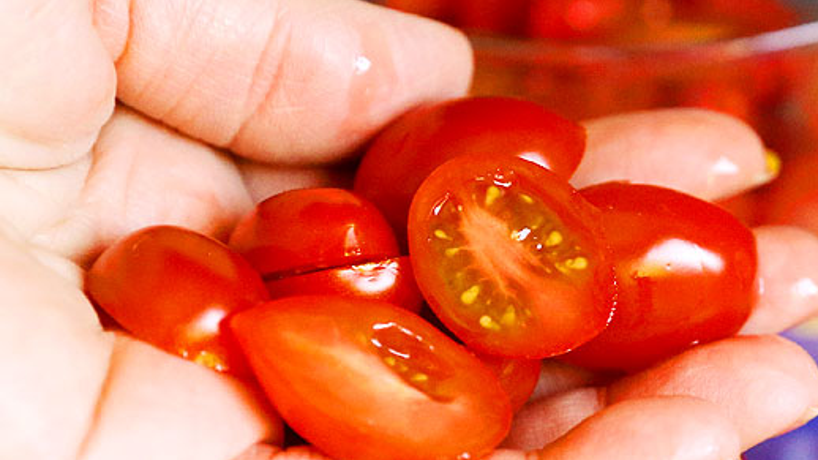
[INFO] the halved cherry tomato at column 375, row 384 depth from viewpoint: 25.8 cm.
[INFO] more distant of pixel column 362, row 62 / pixel column 75, row 351: Pixel column 362, row 62.
[INFO] which nearer pixel column 229, row 78 or pixel column 76, row 383: Pixel column 76, row 383.
